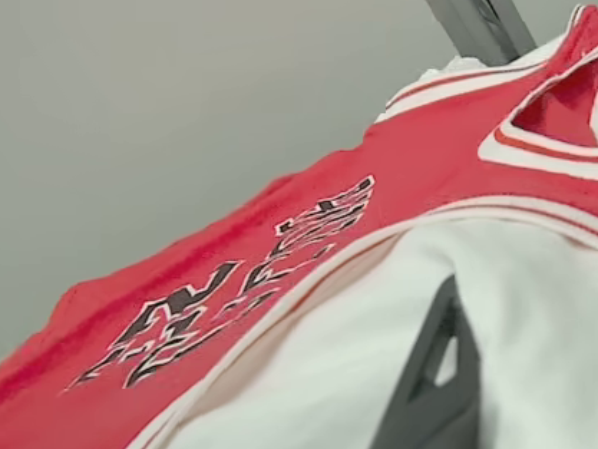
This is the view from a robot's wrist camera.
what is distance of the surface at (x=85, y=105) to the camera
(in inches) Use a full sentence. The surface at (x=85, y=105) sits 24.0 inches from the camera.
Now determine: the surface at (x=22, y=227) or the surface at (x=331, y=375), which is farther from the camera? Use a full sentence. Ranking the surface at (x=22, y=227) and the surface at (x=331, y=375) by depth, the farther comes out as the surface at (x=22, y=227).
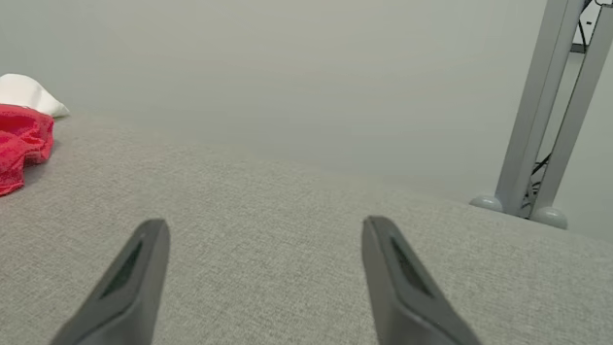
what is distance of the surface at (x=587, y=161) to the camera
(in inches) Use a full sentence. The surface at (x=587, y=161) sits 21.5 inches from the camera.
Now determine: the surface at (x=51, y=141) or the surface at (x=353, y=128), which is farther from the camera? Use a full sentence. Ranking the surface at (x=51, y=141) and the surface at (x=353, y=128) by depth, the farther comes out as the surface at (x=353, y=128).
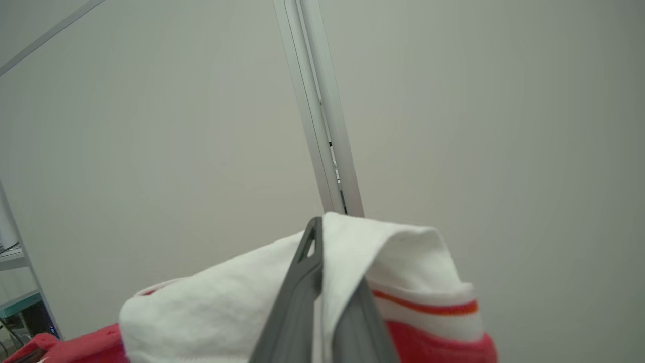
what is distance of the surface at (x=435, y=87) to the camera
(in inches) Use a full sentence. The surface at (x=435, y=87) sits 14.7 inches from the camera.
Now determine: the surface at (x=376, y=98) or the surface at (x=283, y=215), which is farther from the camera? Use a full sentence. Ranking the surface at (x=376, y=98) and the surface at (x=283, y=215) by depth, the farther comes out as the surface at (x=283, y=215).
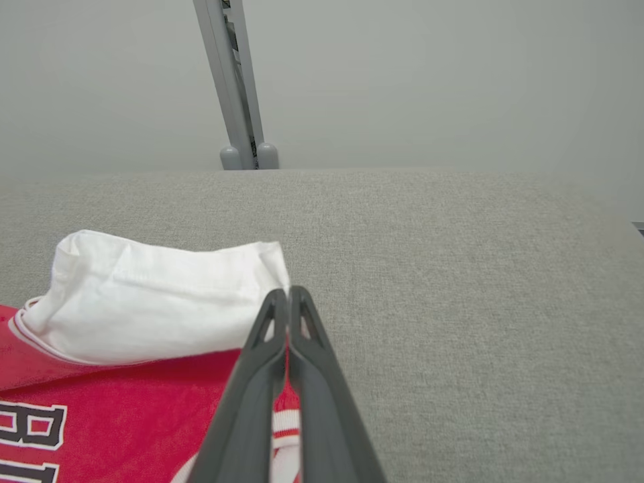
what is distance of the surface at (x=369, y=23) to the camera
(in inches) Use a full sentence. The surface at (x=369, y=23) sits 16.8 inches from the camera.
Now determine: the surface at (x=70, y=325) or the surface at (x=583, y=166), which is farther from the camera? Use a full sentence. Ranking the surface at (x=70, y=325) and the surface at (x=583, y=166) by depth, the farther comes out as the surface at (x=583, y=166).
